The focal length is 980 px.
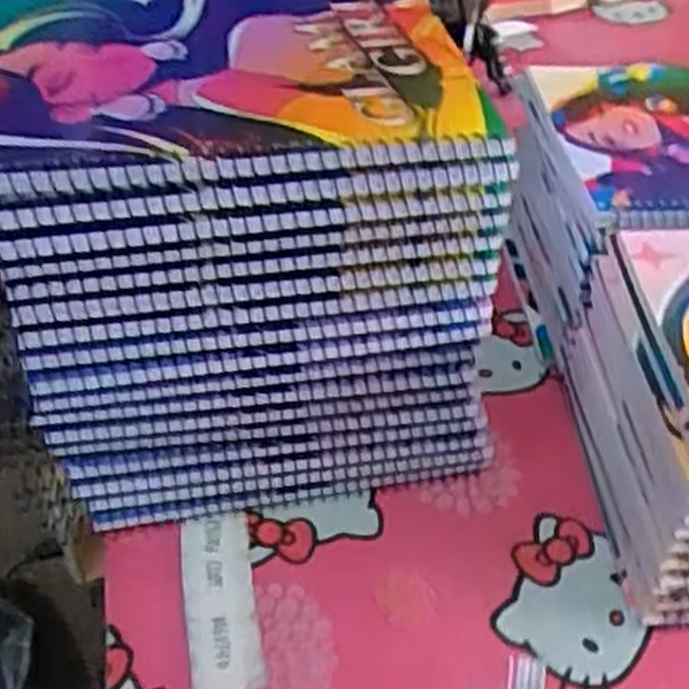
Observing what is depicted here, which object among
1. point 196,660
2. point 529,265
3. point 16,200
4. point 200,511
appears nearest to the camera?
point 16,200

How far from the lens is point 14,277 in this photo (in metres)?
0.364

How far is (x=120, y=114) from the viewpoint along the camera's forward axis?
0.378 m

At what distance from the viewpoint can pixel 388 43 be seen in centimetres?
42.5

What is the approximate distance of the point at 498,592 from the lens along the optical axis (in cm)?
45.1

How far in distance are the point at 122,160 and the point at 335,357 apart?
0.130m

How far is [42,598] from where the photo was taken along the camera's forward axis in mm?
1046

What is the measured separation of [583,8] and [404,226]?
626 mm

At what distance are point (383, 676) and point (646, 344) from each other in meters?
0.185

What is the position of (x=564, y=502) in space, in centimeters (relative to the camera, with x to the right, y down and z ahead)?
(11.2, 8.1, 49.0)

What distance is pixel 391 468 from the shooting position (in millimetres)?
482

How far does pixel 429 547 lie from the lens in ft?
1.544

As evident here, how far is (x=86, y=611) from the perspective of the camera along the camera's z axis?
3.406 ft

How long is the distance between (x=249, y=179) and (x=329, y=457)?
0.161 meters

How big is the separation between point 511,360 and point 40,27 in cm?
30.4

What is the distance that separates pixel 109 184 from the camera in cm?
34.7

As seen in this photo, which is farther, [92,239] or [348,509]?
[348,509]

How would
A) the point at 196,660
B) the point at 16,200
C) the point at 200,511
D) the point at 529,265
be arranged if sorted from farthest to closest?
the point at 529,265 → the point at 200,511 → the point at 196,660 → the point at 16,200

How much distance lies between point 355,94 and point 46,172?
0.412 ft

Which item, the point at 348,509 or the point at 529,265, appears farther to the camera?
the point at 529,265

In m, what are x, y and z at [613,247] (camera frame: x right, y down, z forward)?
(0.129, -0.047, 0.468)

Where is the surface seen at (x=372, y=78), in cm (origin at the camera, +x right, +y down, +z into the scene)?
(1.2, -10.8, 40.3)

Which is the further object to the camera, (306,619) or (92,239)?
(306,619)
